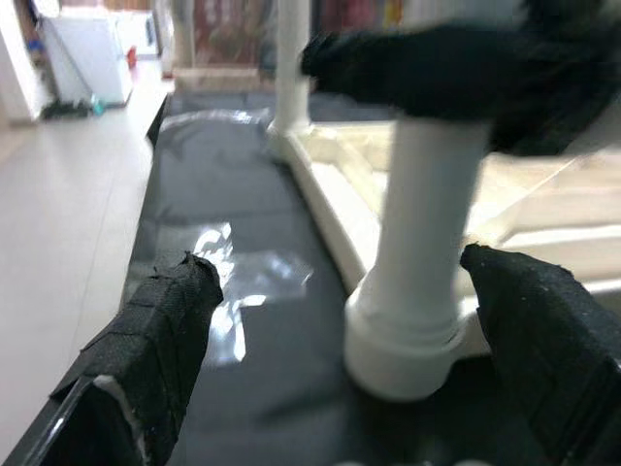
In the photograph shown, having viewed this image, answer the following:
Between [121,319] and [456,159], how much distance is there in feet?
0.409

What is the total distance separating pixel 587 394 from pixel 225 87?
45.69 inches

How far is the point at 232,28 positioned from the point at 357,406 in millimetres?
1122

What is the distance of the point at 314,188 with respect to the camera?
369mm

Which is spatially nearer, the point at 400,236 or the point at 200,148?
the point at 400,236

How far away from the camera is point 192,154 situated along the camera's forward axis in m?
0.492

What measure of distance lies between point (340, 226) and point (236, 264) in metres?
0.083

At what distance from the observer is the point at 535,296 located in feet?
0.248

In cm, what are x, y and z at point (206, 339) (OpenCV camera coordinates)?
(-2.4, 2.6, 9.3)

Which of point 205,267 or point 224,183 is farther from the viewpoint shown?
point 224,183

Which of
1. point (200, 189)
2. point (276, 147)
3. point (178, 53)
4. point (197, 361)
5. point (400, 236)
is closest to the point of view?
point (197, 361)

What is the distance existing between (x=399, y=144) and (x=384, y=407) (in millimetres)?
127

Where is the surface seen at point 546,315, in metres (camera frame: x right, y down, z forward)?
(0.044, 0.015, 0.072)

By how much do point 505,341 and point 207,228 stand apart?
28.8cm

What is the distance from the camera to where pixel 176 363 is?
76 millimetres

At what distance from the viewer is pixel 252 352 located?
0.725 ft

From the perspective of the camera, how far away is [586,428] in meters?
0.063

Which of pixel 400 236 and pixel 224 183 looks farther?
pixel 224 183

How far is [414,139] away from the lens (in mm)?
149

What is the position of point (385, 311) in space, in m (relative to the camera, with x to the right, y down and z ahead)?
(0.036, 0.037, 0.184)

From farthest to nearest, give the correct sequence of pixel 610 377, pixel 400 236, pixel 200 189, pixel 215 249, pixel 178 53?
pixel 178 53 > pixel 200 189 > pixel 215 249 > pixel 400 236 > pixel 610 377

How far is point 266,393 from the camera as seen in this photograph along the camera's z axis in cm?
19.8

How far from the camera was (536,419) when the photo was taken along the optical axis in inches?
2.95
